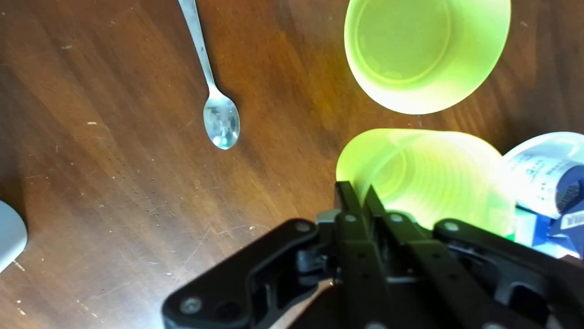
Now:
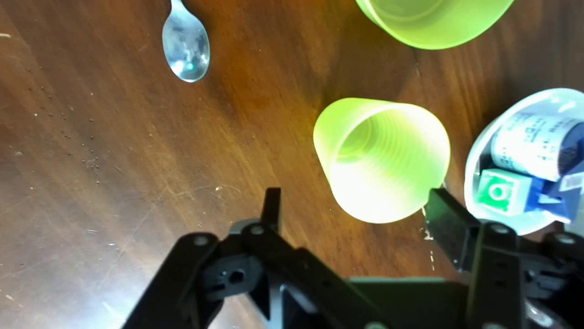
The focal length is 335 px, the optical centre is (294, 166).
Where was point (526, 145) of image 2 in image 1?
[526, 185]
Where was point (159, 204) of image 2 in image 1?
[204, 242]
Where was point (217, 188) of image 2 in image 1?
[251, 227]
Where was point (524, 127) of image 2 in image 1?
[524, 168]
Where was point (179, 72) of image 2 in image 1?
[216, 143]
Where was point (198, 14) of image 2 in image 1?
[229, 95]
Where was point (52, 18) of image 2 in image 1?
[124, 108]
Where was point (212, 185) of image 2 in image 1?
[246, 225]
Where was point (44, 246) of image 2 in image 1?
[119, 275]
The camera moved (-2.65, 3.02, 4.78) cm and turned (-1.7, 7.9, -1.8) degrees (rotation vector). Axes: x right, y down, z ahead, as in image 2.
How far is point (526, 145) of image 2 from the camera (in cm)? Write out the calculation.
Same point in image 1: (526, 185)
Lens distortion: small
With the camera's turn undone = (526, 185) rotated by (1.7, -7.9, 1.8) degrees = (462, 180)
Disparity in x = 462 - 526 = -64 px
Pixels from centre = 462 - 294 = 168 px
Depth = (focal length * move right - pixels from centre * move ahead) / disparity = (335 * (-2.65) - 168 * 4.78) / (-64) = (-887.75 - 803.04) / (-64) = -1690.79 / (-64) = 26.4 cm
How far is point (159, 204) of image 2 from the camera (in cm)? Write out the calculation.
Same point in image 1: (204, 242)
Lens distortion: small
With the camera's turn undone = (204, 242) rotated by (1.7, -7.9, 1.8) degrees = (151, 231)
Disparity in y = 231 - 204 = 27 px
Pixels from centre = 231 - 166 = 65 px
Depth = (focal length * move down - pixels from centre * move ahead) / disparity = (335 * 3.02 - 65 * 4.78) / 27 = (1011.7 - 310.7) / 27 = 701 / 27 = 26.0 cm
